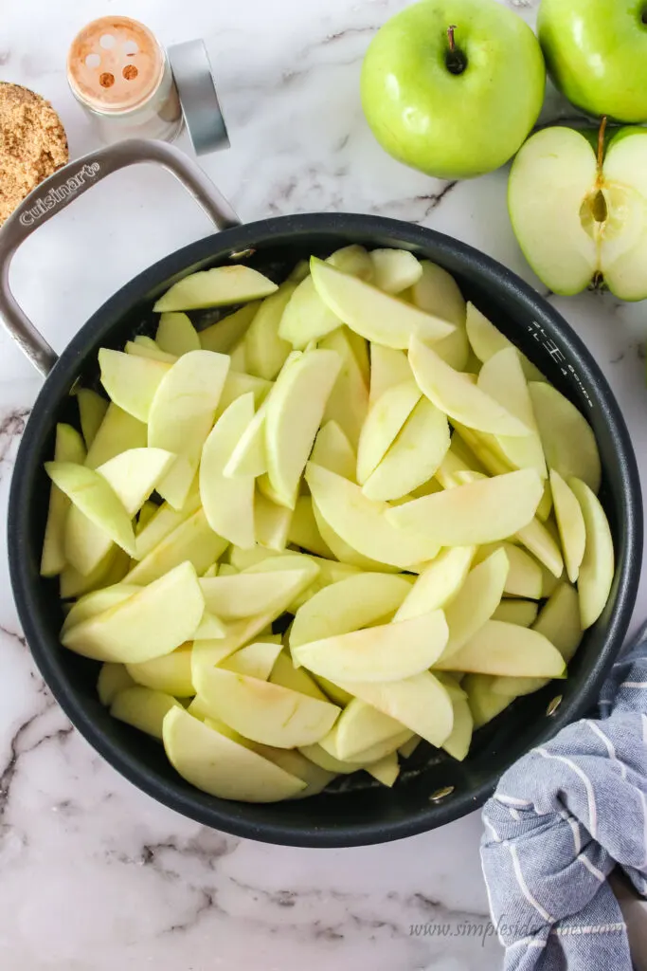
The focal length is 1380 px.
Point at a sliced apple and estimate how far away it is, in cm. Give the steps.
Location: (297, 417)
Endpoints: (280, 501), (315, 352)
Size in the image = √((315 - 280)² + (501 - 352)²) = 153 px
Physical size ≈ 7.0 cm
Distance = focal length × physical size / size in the image = 1380 × 7.0 / 153 = 63.1 cm
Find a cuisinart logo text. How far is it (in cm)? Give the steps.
Location: (59, 193)
Endpoints: (22, 223), (98, 163)
Size in the image = √((98 - 22)² + (223 - 163)²) = 97 px
Physical size ≈ 4.4 cm
Distance = focal length × physical size / size in the image = 1380 × 4.4 / 97 = 62.6 cm
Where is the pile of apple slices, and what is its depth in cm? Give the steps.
Location: (321, 525)
Endpoints: (65, 607), (593, 440)
Size in the image = √((593 - 65)² + (607 - 440)²) = 554 px
Physical size ≈ 25.5 cm
Distance = focal length × physical size / size in the image = 1380 × 25.5 / 554 = 63.5 cm
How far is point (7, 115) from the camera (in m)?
0.684
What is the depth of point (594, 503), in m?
0.642
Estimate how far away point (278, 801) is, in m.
0.645
